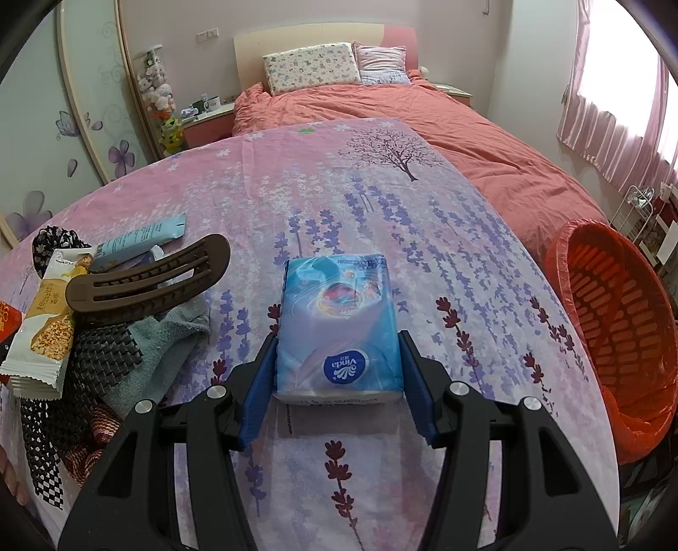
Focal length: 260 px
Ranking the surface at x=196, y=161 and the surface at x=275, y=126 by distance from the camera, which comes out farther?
the surface at x=275, y=126

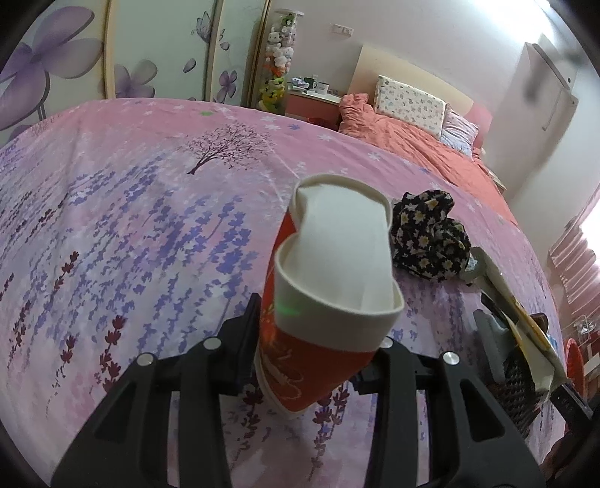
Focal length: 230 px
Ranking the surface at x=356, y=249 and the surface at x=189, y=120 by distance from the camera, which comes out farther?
the surface at x=189, y=120

